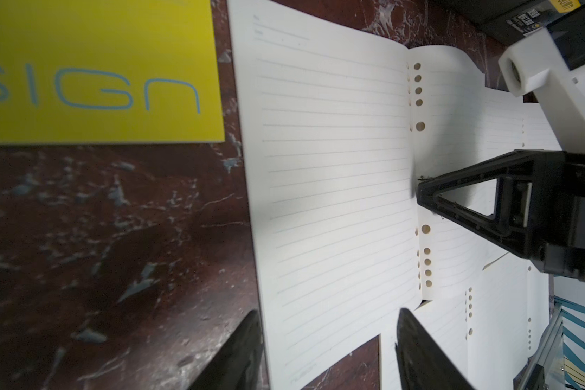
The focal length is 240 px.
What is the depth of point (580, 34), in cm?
14.4
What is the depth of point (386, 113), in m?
0.19
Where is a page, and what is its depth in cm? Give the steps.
Location: (323, 95)
Edge pixels: (316, 18), (351, 350)
Span in the image = √((351 − 316)² + (350 − 18)²) = 334 px
Real span ≈ 21.3 cm
Depth = focal length × real span ÷ span in the image = 240 × 21.3 ÷ 334 = 15.3 cm
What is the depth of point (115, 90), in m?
0.09
